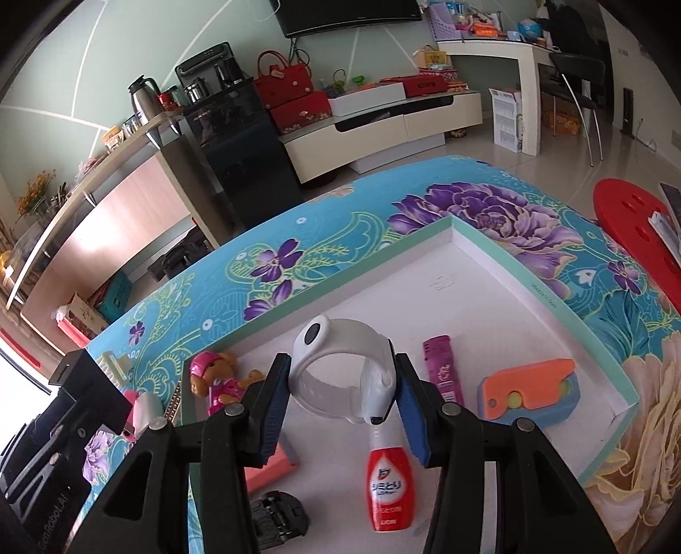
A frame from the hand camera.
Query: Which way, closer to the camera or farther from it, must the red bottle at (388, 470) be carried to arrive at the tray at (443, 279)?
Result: Farther
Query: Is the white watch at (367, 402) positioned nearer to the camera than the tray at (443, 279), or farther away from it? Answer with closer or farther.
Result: Closer
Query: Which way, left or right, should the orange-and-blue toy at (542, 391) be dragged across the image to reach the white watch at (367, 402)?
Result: Left
